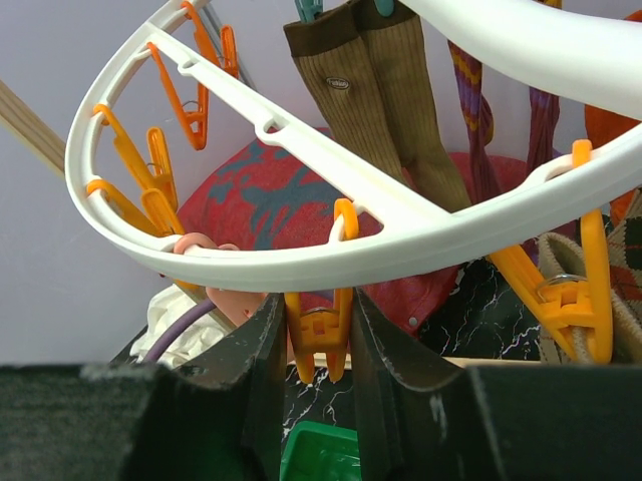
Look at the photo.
Question: What depth does the camera see pixel <218, 279> at? I need it in centimetres.
Answer: 11.6cm.

Question: what depth is the orange clip at <319, 342> at
I need it in centimetres.
Answer: 12.6cm.

Question: Which of pixel <220, 90> and pixel <12, 241> is at the front, depth-wise?
Answer: Pixel <220, 90>.

Question: depth from camera for pixel <121, 213>
I need it in centimetres.
Answer: 17.9cm.

Question: Say how far the orange clip at <319, 342> is from pixel <612, 87>. I need it in centimetres.
Answer: 11.7cm.

Question: how far away is pixel <587, 355> from the camera in this shot
I need it in centimetres.
Answer: 11.6cm.

Question: Does pixel <4, 132> appear closer to the camera than pixel <612, 87> in this picture? True or false?
Answer: False.

Question: Report the point-to-point distance between pixel <4, 132> and pixel <587, 355>. I need it in centimetres.
Answer: 83.2cm.

